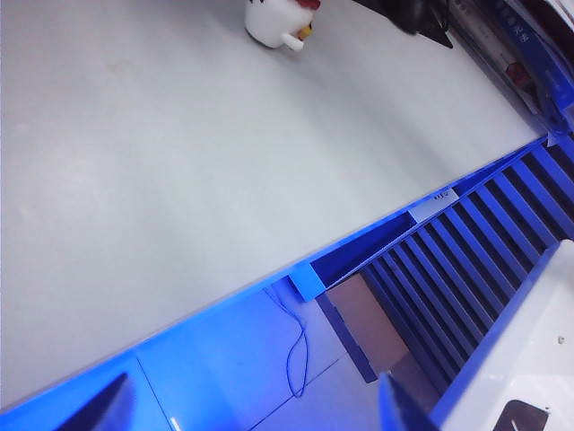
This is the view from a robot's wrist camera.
TCP to the doll along tool axis:
0.262 m
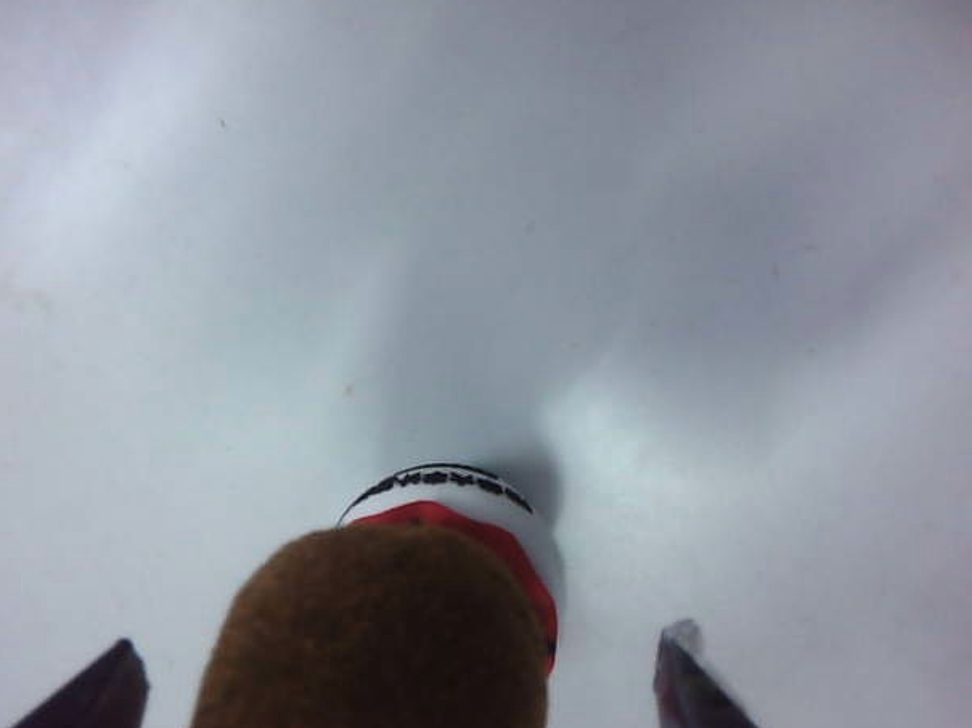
TCP to the doll near [534, 532] along tool axis:
0.062 m
